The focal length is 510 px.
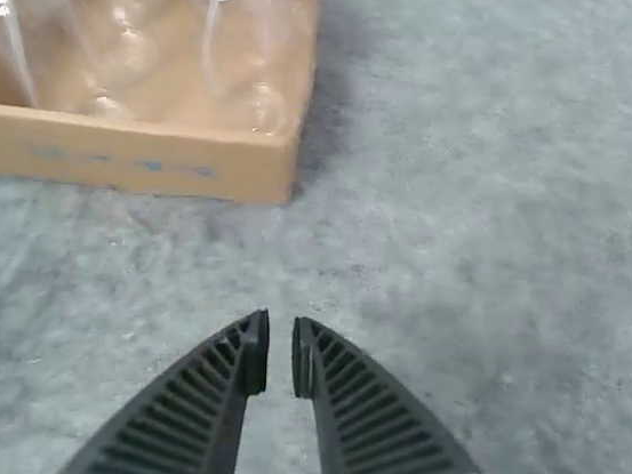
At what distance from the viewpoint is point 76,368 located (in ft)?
0.727

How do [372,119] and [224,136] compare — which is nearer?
[224,136]

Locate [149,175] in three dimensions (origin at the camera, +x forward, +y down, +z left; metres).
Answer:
(0.245, -0.029, 0.079)

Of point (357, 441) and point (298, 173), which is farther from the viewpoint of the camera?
point (298, 173)

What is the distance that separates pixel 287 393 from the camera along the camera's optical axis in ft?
0.710

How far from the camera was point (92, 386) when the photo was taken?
0.715ft

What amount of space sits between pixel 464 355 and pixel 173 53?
23.6 centimetres

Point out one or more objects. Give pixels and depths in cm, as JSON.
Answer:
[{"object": "box", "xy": [126, 160], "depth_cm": 23.6}]

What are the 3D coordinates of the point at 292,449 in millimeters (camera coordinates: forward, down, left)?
(206, 86, 10)

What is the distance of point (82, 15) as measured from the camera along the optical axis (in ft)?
1.063

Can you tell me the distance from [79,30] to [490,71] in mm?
250

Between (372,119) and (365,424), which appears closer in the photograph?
(365,424)

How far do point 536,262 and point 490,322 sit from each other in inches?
1.56

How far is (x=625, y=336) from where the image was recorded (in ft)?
0.740

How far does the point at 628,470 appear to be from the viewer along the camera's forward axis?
0.655 ft

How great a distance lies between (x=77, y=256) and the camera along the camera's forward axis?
0.812ft

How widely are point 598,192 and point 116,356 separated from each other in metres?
0.245

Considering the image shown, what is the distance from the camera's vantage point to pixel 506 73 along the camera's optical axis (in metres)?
0.304
